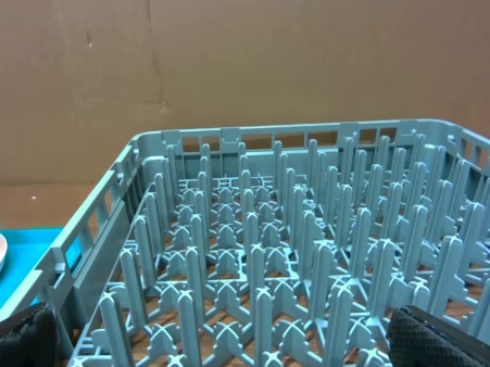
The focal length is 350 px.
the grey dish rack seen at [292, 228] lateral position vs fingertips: 3.1 in to the right
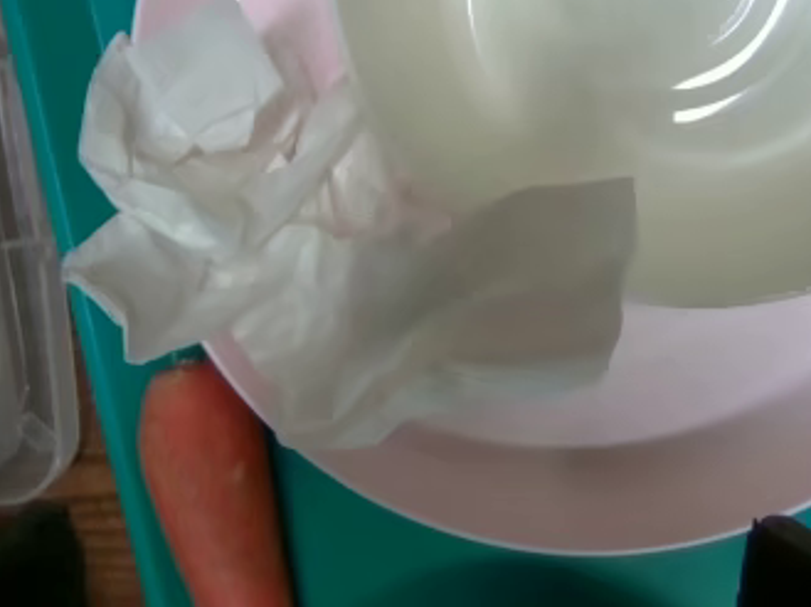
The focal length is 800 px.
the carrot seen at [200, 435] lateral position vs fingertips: 1.9 in to the left
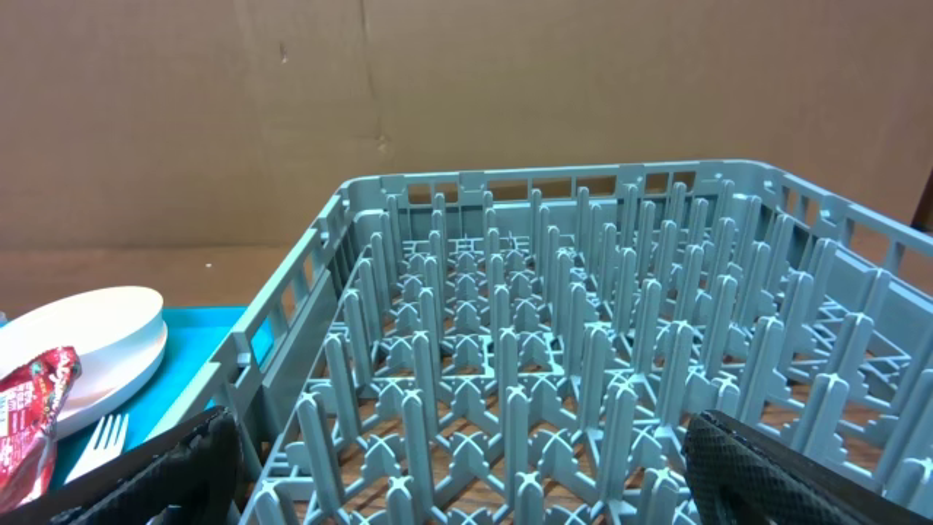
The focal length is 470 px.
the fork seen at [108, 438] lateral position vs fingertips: 9.8 in to the left
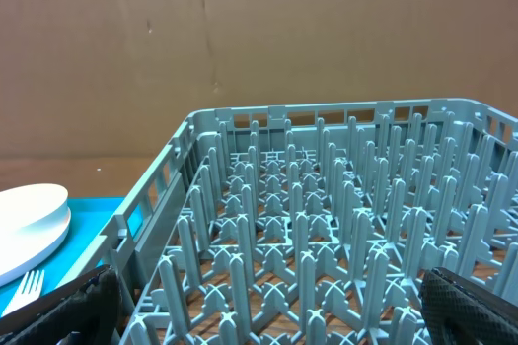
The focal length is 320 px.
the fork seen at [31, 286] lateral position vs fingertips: 9.8 in to the left
